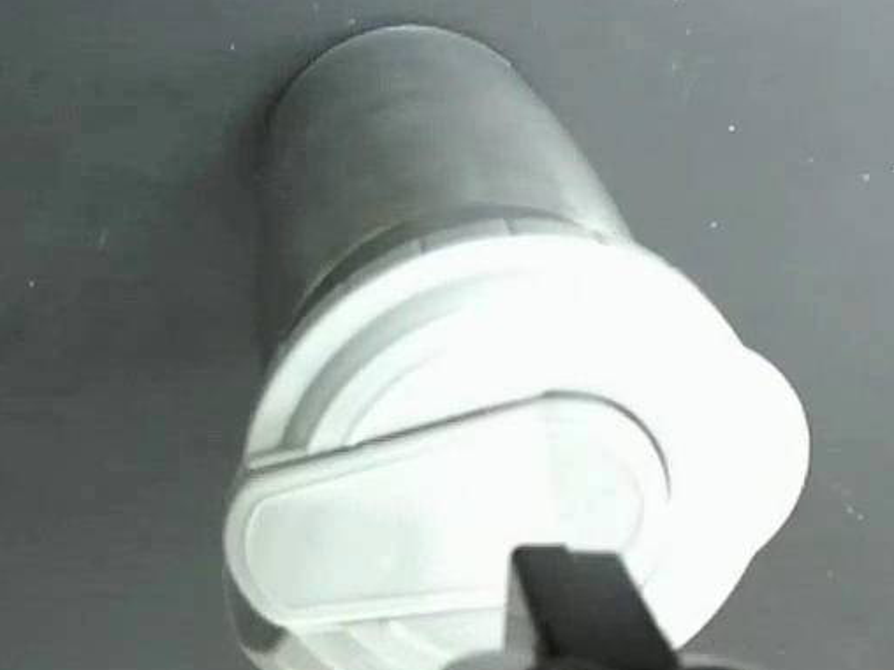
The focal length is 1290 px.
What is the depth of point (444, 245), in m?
0.188
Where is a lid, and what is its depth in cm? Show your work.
Pixel: (518, 394)
Edge pixels: (231, 501), (792, 390)
Span in pixels = √((792 - 231)² + (501 - 390)²) = 572 px
True span ≈ 8.6 cm
Distance = focal length × true span / span in pixels = 1290 × 8.6 / 572 = 19.4 cm
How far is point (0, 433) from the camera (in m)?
0.464
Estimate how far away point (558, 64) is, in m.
0.412
